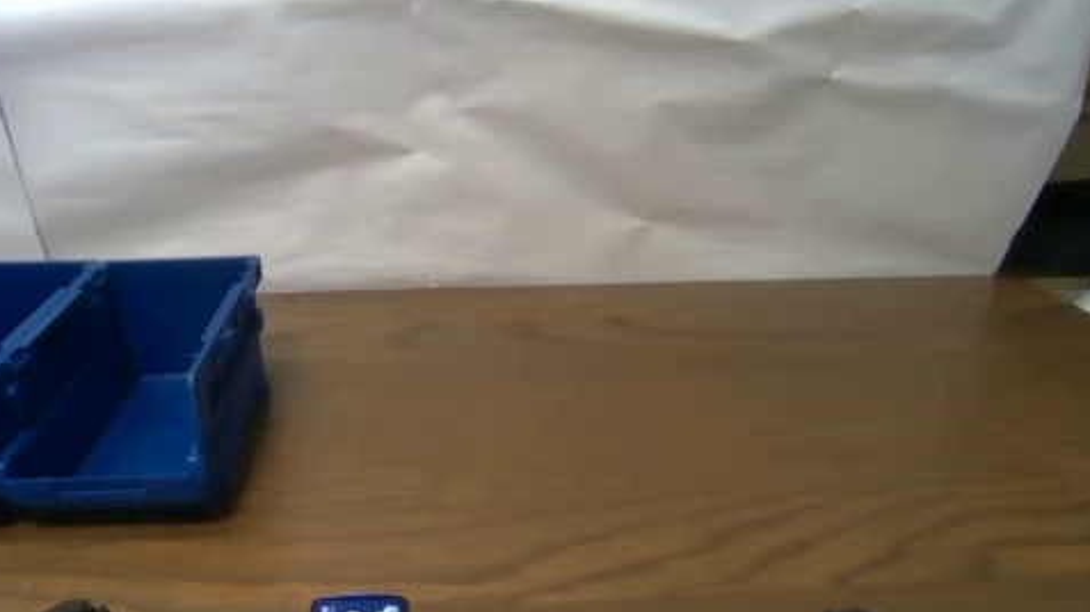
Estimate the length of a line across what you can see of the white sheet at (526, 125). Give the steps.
Physical span ≈ 80.1 cm
Edge pixels: (17, 125), (1072, 125)
Apparent span = 1072 - 17 = 1055 px
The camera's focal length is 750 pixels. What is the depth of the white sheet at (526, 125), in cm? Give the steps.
Distance = focal length · physical span / apparent span = 750 · 80.1 / 1055 = 56.9 cm
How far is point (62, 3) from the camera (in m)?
0.48
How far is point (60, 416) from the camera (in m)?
0.39
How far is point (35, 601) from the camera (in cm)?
32.4
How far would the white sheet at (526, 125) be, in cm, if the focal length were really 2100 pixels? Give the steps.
Distance = focal length · physical span / apparent span = 2100 · 80.1 / 1055 = 159.4 cm
